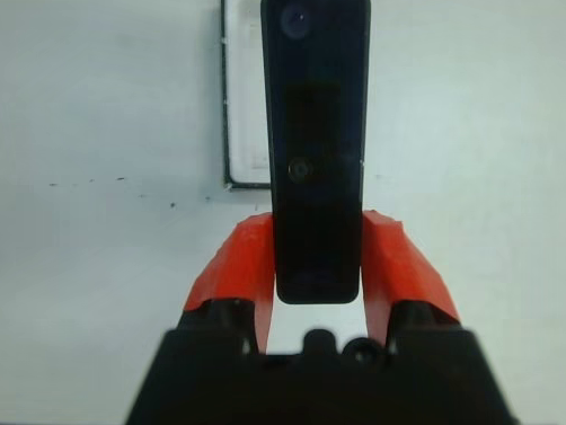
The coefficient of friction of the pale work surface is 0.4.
### What's the z-distance of the white-floored box at x=241, y=93 from the camera?
19.2 cm

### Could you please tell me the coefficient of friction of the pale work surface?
The coefficient of friction of the pale work surface is 0.4.

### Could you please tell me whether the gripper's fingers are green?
No, they aren't.

### The spot at x=74, y=69 is how far from the camera?
20.3 cm

### Please compute the straight-line distance between the spot at x=81, y=241 and the spot at x=116, y=129.
6.6 cm

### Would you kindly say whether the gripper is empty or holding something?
The gripper is holding something between its fingers.

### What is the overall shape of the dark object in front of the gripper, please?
A long rectangle

### From the white-floored box at x=241, y=93, how far is the spot at x=144, y=198?
8.1 cm

